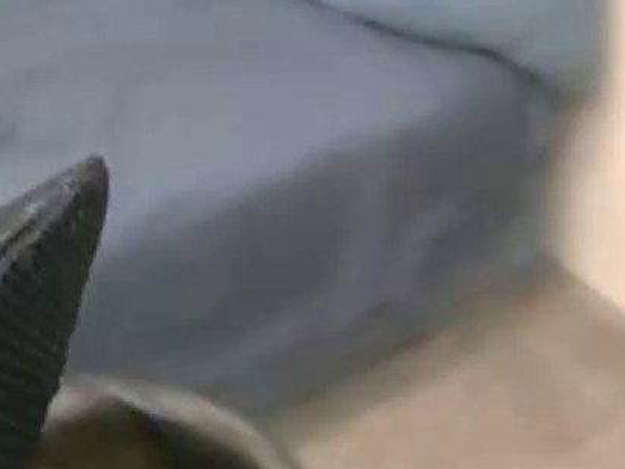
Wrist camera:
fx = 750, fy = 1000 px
how about point (x=622, y=23), is it farther than 67 inches from the camera
Write 1 for yes and 0 for no.
0
So how far is point (x=599, y=429) from point (x=406, y=196)? Use inches. Tell me briefly.
As the crow flies, point (x=599, y=429) to point (x=406, y=196) is 13.1 inches.
Please tell me the depth of point (x=524, y=2) as seen from the camera. Use inches. Tell me briefly.
Looking through the camera, point (x=524, y=2) is about 37.0 inches away.
Find the distance between point (x=71, y=100) and point (x=101, y=347). Use inches. Use a full sentence.
A string stretched from point (x=71, y=100) to point (x=101, y=347) would measure 12.5 inches.
Give me the depth of point (x=239, y=23). Use inches. Tell me briefly.
The camera is separated from point (x=239, y=23) by 46.2 inches.
Please tell me the depth of point (x=101, y=347) as seen from the camera. Use inches. Tell me briefly.
The image puts point (x=101, y=347) at a depth of 31.9 inches.
How far back from the lens is point (x=406, y=196)? Use inches. Tell me briefly.
The camera sees point (x=406, y=196) at a depth of 37.0 inches.
Depth reading at point (x=599, y=429)? Use inches. Tell me briefly.
In camera coordinates, point (x=599, y=429) has a depth of 37.1 inches.
